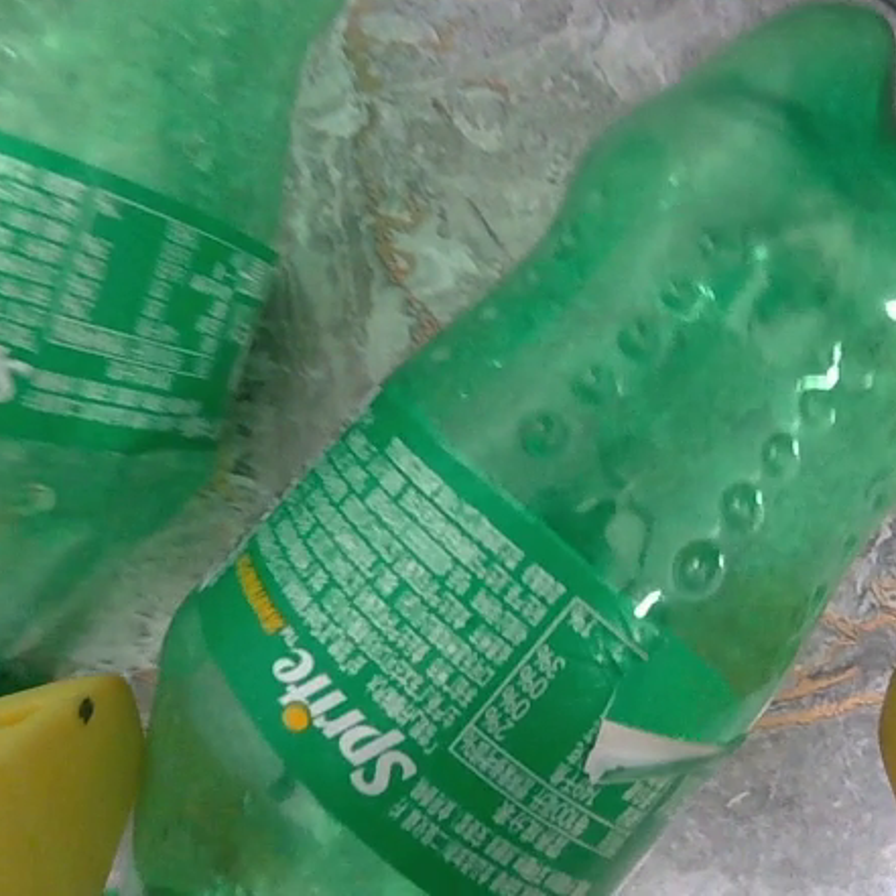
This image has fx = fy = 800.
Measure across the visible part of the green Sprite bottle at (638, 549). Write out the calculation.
Real size ~ 5.0 cm
Edges: (413, 357), (784, 674)
Size in the image = sqrt((784 - 413)**2 + (674 - 357)**2) = 488 px
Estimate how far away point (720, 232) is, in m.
0.078
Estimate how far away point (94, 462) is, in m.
0.092
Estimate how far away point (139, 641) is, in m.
0.131
